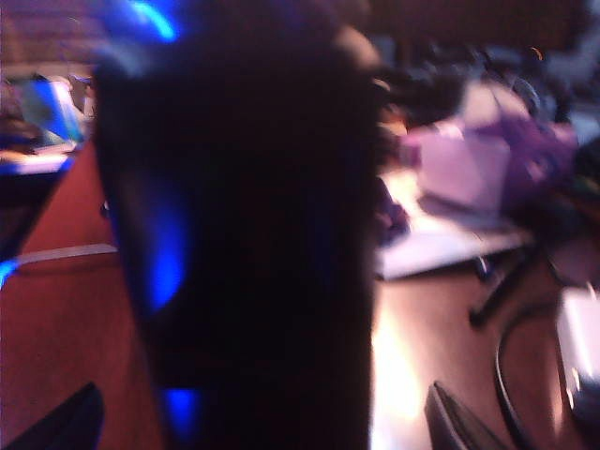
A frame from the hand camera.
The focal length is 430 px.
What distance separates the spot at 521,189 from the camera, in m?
0.384 m.

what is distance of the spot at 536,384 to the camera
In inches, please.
9.3 in.

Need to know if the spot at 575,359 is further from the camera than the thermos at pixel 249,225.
Yep.

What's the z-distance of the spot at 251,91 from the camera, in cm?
7.0 cm.

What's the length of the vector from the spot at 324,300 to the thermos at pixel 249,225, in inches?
1.0 in.

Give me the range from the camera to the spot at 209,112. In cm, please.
7.0 cm.

